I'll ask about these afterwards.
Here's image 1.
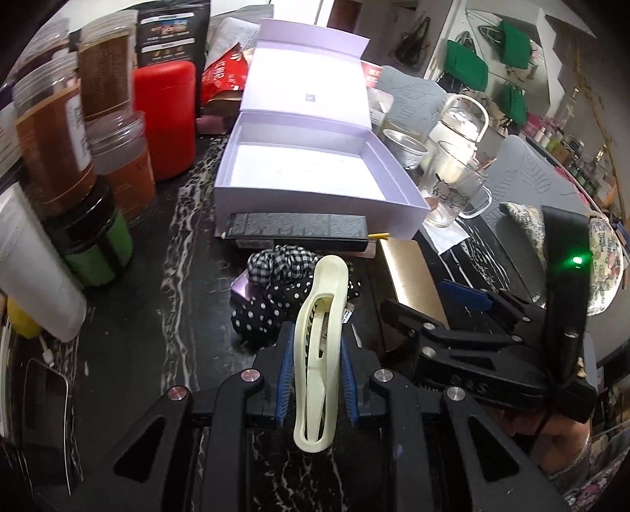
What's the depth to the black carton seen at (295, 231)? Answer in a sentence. The depth of the black carton seen at (295, 231) is 7.6 inches.
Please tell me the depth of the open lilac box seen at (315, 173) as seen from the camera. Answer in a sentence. Along the camera's viewing axis, the open lilac box seen at (315, 173) is 12.8 inches out.
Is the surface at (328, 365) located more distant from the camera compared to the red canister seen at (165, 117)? No
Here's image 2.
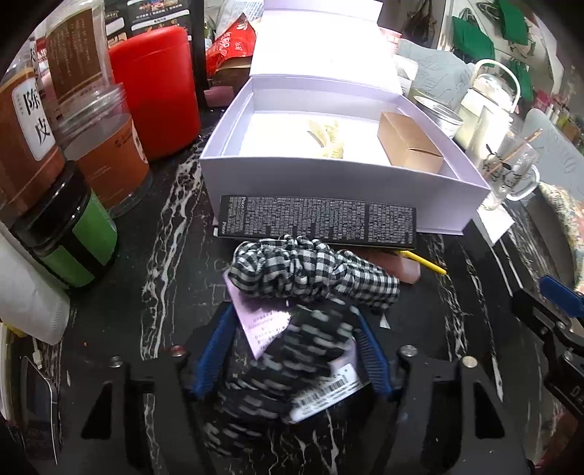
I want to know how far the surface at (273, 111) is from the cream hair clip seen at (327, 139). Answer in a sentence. The cream hair clip seen at (327, 139) lies at a distance from the surface at (273, 111) of about 4.7 inches.
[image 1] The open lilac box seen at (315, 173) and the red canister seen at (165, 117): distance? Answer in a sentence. The Euclidean distance from the open lilac box seen at (315, 173) to the red canister seen at (165, 117) measures 8.5 inches.
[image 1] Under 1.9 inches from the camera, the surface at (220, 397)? No
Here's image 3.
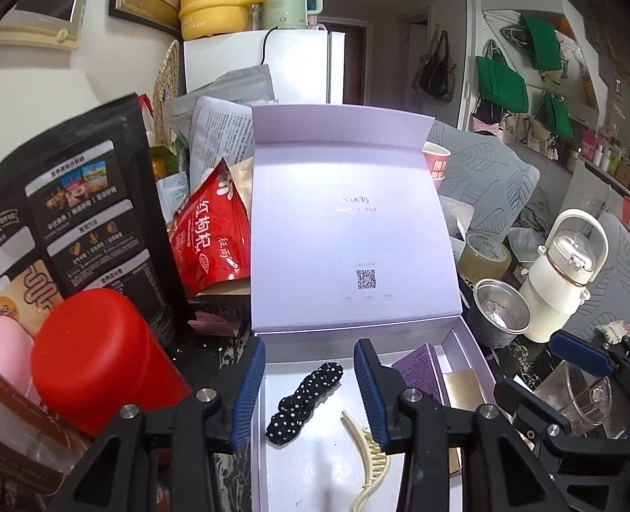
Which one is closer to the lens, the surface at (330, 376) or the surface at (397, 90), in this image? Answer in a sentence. Weighing the surface at (330, 376) against the surface at (397, 90) for camera distance, the nearer is the surface at (330, 376).
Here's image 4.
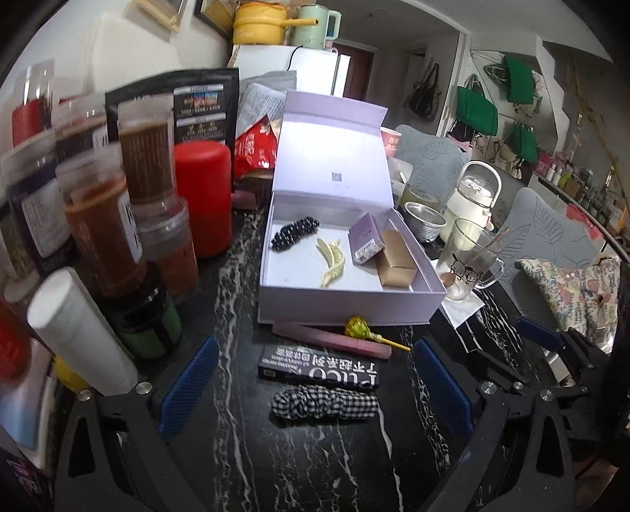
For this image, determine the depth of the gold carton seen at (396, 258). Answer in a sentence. Looking through the camera, the gold carton seen at (396, 258) is about 12.9 inches away.
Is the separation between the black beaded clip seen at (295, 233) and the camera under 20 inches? Yes
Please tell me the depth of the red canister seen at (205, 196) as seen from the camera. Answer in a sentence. The distance from the camera to the red canister seen at (205, 196) is 10.5 inches.
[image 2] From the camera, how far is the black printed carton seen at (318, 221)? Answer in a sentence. The black printed carton seen at (318, 221) has a depth from the camera of 4.7 inches.
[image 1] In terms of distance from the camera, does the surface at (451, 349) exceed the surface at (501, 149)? No
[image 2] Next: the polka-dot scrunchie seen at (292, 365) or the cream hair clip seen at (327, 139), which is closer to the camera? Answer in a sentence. Of the polka-dot scrunchie seen at (292, 365) and the cream hair clip seen at (327, 139), the shallower in depth is the polka-dot scrunchie.
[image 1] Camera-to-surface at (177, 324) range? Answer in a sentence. The camera's distance to the surface at (177, 324) comes out to 6.4 inches.
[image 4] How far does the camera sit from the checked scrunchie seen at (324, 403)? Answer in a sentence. Seen from the camera, the checked scrunchie seen at (324, 403) lies at a depth of 6.9 inches.
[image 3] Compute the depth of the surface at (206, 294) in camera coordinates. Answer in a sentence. The range from the camera to the surface at (206, 294) is 10.0 inches.
